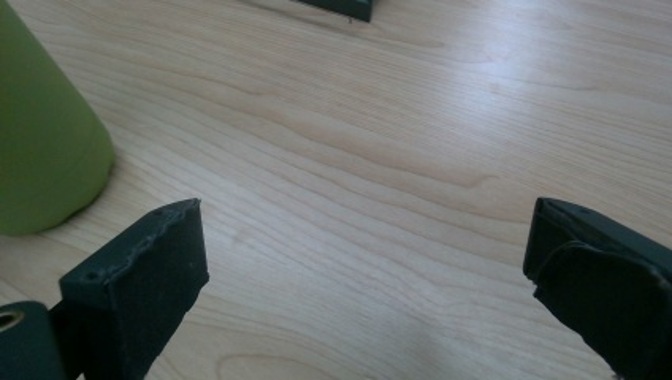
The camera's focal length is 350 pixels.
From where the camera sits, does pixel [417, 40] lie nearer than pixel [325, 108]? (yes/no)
no
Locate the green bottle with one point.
[38, 135]
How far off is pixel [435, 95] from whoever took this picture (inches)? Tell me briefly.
Its depth is about 8.1 in.
